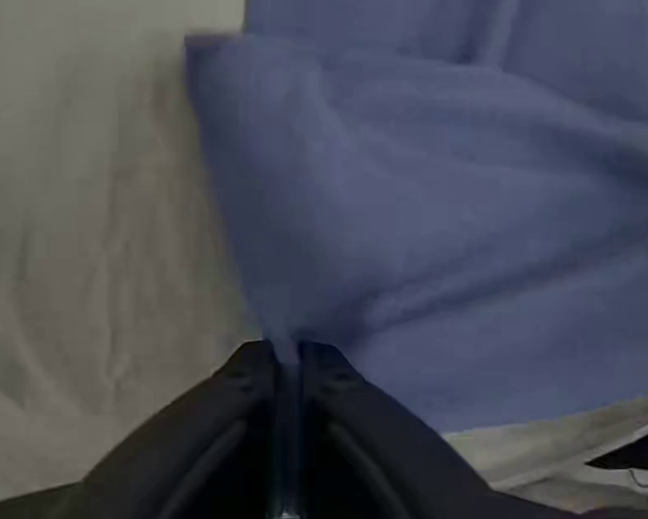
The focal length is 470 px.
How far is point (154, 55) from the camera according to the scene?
0.431 ft

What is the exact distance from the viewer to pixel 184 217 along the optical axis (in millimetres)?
131

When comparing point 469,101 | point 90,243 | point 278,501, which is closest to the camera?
point 278,501

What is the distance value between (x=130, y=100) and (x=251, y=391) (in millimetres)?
93

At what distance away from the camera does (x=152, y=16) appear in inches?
5.22

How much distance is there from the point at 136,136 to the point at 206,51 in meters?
0.04

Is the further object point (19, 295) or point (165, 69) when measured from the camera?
point (165, 69)

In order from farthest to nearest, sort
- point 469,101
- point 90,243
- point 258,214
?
1. point 469,101
2. point 258,214
3. point 90,243

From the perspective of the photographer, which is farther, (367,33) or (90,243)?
(367,33)

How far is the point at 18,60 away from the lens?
0.378 feet

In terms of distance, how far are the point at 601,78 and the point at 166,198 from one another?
23.1 centimetres

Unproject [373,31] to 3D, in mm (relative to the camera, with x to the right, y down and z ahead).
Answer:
(21, -89, 169)

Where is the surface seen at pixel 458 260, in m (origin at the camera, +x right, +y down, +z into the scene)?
(0.048, 0.001, 0.166)

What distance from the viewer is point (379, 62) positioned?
0.16 m

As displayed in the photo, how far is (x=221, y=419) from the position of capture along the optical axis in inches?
3.27

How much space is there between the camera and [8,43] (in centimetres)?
11.4

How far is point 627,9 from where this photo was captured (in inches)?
9.11

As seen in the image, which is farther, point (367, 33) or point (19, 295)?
point (367, 33)

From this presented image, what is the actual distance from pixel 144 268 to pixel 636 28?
1.014 feet

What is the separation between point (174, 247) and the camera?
12.9cm

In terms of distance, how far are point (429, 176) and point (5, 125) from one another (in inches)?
5.53

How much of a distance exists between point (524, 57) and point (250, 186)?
152mm

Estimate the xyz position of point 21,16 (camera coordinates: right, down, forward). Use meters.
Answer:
(-0.099, -0.074, 0.116)
